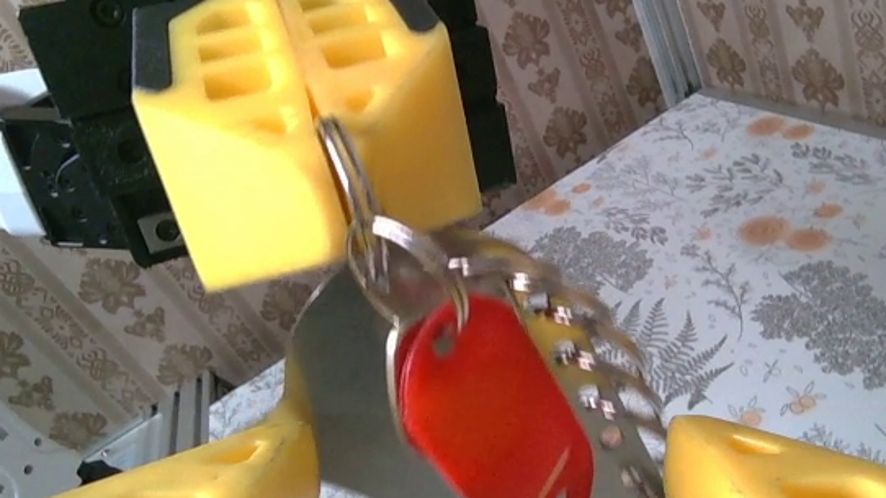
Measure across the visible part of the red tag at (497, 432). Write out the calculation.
Actual span ≈ 1.8 cm
Opposite edges: (438, 468), (561, 394)
Span in pixels = sqrt((561 - 438)^2 + (468 - 394)^2) = 144 px
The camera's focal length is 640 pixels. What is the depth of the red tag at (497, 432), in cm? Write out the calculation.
Depth = focal length * actual span / span in pixels = 640 * 1.8 / 144 = 8.0 cm
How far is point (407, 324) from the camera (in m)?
0.075
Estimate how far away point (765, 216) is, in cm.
57.9
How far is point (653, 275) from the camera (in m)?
0.579
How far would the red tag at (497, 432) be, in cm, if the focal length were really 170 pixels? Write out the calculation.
Depth = focal length * actual span / span in pixels = 170 * 1.8 / 144 = 2.1 cm
